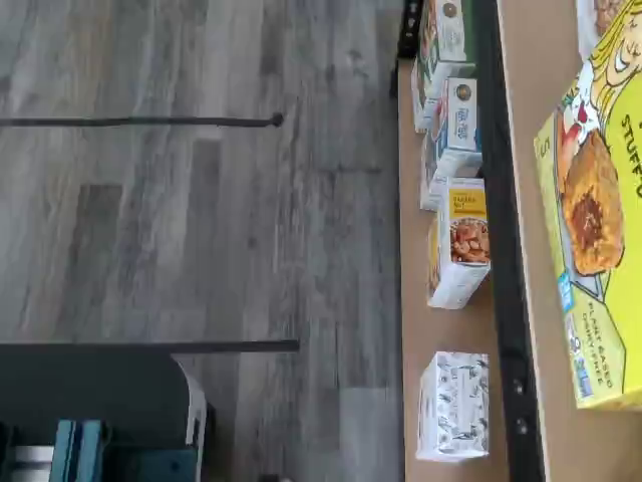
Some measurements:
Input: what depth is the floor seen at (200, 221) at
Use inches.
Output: Around 43.5 in
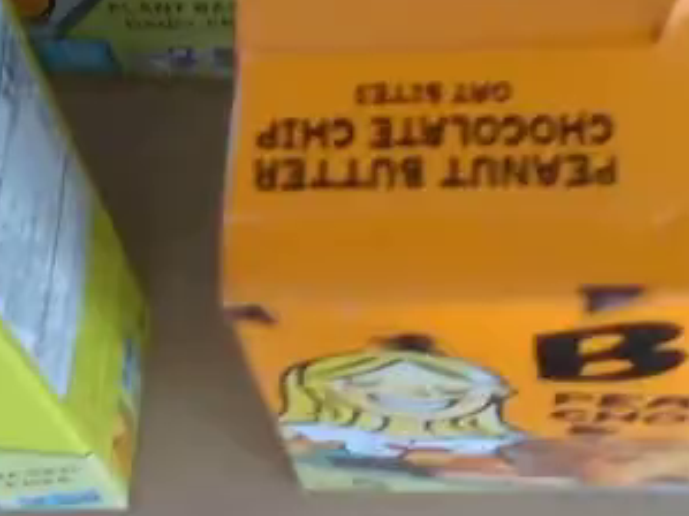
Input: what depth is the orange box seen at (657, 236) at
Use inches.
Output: Around 7.0 in
